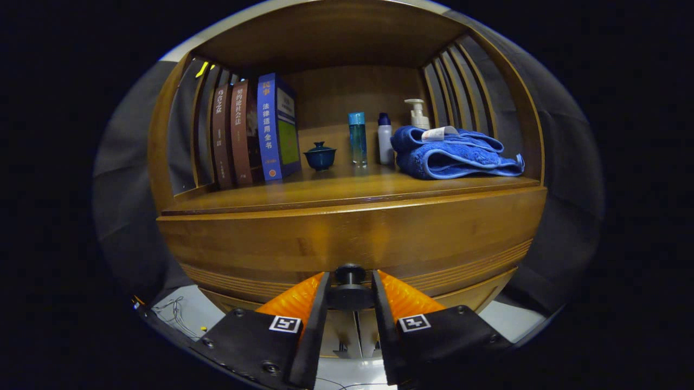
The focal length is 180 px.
Who's farther from the camera here, the towel at (455, 154) or the drawer at (352, 244)?
[1] the towel
[2] the drawer
Answer: 1
Who's farther from the camera here, the knob at (349, 273) or point (203, 188)?
[1] the knob at (349, 273)
[2] point (203, 188)
Answer: 2
Who's farther from the camera here, point (428, 274) or point (294, 158)?
[1] point (294, 158)
[2] point (428, 274)
Answer: 1
Who's farther from the camera here, point (455, 115) or point (339, 125)?
[1] point (339, 125)
[2] point (455, 115)
Answer: 1
Who's farther from the camera here, point (444, 121) or point (444, 83)?
[1] point (444, 83)
[2] point (444, 121)
Answer: 2
